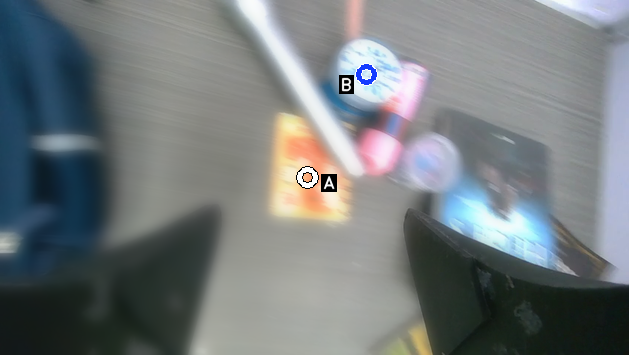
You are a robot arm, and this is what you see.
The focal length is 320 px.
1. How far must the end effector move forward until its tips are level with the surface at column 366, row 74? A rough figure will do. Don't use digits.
Eighteen centimetres.
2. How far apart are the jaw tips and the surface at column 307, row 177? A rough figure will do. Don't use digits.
Eighteen centimetres.
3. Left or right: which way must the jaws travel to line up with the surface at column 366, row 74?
Right.
